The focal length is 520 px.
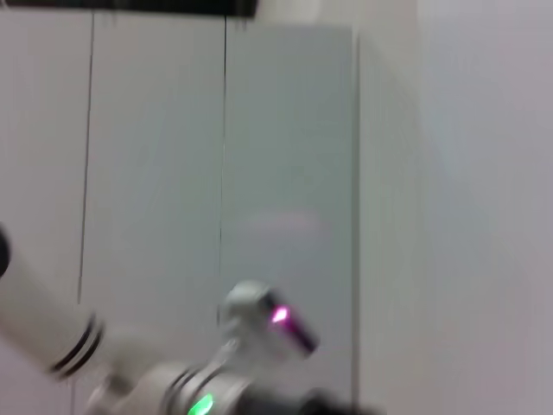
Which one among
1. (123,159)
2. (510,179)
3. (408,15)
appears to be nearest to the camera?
(510,179)

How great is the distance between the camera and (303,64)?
55.61 inches

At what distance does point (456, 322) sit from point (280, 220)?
60.7 centimetres

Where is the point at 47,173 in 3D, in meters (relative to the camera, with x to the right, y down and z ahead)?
(-0.605, -0.092, 1.355)

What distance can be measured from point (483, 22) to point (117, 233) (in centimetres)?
97.6

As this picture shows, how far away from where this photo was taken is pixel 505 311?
0.736 metres

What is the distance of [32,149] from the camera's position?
135.8 cm

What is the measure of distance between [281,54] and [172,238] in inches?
22.43

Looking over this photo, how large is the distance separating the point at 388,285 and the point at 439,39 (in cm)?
51.4

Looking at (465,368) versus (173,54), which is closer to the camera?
(465,368)

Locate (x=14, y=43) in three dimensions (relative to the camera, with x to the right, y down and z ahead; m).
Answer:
(-0.700, -0.432, 1.377)

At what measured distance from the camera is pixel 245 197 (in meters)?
1.374

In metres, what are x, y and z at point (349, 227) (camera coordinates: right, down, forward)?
(0.177, 0.049, 1.380)

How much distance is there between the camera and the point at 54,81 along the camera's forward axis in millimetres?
1373

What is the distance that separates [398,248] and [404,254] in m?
0.033

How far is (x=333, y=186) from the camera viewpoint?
1389mm

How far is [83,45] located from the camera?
1.384 meters

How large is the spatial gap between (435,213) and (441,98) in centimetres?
20.5

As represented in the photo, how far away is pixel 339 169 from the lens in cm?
139.4

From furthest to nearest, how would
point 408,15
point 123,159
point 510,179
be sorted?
point 123,159, point 408,15, point 510,179

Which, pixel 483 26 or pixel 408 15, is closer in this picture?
pixel 483 26

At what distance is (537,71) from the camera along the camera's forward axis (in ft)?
2.259
